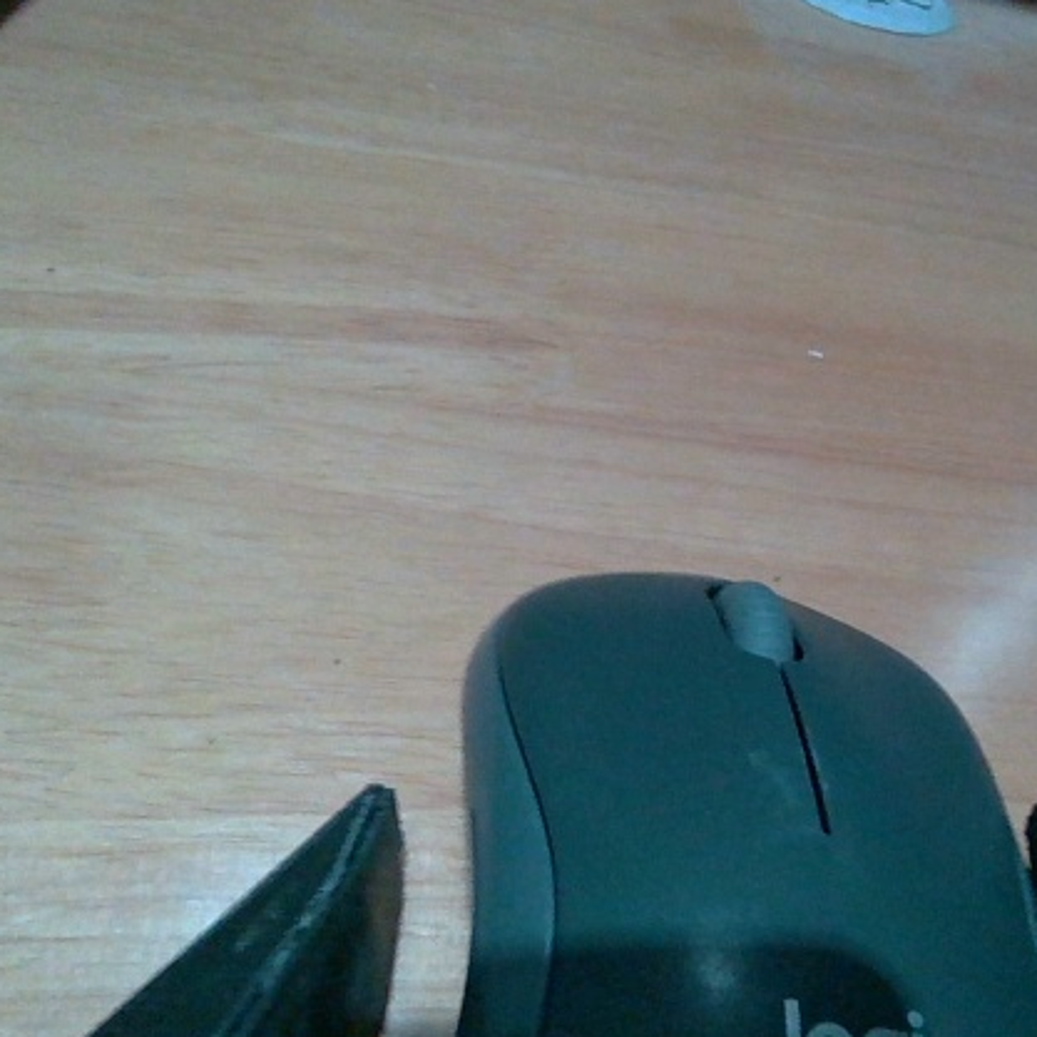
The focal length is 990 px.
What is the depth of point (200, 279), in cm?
16.9
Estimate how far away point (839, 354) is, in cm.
20.1
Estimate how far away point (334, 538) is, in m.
0.141
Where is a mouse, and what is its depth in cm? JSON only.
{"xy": [759, 951], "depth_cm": 8.2}
